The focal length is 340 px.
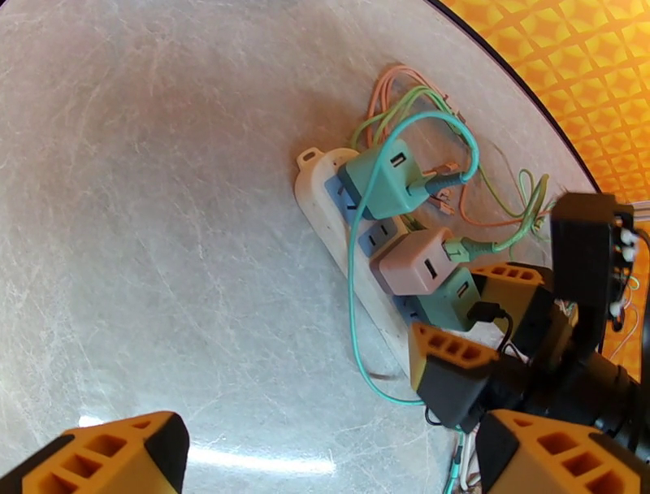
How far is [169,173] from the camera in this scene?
0.194 m

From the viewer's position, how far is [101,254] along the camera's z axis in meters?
0.173

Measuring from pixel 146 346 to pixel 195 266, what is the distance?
0.198 feet

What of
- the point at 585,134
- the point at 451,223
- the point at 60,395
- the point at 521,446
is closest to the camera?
the point at 521,446

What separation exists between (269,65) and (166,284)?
175 mm

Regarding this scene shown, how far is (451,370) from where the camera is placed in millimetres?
159

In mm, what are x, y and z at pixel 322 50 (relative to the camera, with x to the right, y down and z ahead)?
(-4, -176, 247)

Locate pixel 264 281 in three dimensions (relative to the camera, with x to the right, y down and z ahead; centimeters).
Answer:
(-4.1, 1.4, 22.2)

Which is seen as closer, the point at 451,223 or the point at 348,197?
the point at 348,197

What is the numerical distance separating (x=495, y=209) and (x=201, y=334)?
31.6cm

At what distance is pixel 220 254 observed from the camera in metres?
0.209

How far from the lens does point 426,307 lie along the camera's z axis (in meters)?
0.213

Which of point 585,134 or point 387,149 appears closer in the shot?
point 387,149

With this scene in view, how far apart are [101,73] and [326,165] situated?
0.178m

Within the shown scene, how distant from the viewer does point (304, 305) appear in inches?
9.23

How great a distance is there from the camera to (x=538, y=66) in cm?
38.0

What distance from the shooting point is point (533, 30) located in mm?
319

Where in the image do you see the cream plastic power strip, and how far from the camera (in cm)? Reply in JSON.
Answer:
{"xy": [319, 204], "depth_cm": 21.5}
